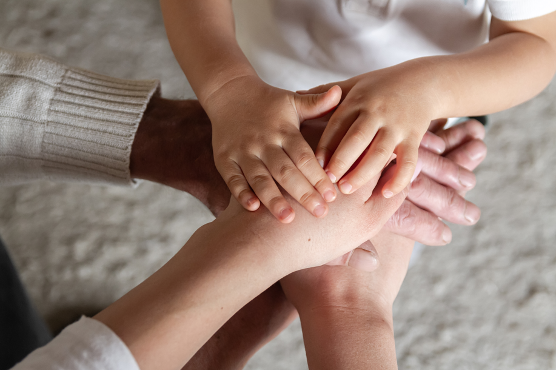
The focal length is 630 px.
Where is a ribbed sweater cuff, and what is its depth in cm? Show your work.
Position in the image: (94, 126)
Edges: (63, 179), (119, 79)
Apparent size = √((119 − 63)² + (179 − 79)²) = 115 px
True size ≈ 9.0 cm
Depth = focal length × true size / apparent size = 630 × 9.0 / 115 = 49.3 cm
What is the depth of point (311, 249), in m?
0.415
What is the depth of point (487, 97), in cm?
47.3
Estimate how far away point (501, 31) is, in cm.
49.7
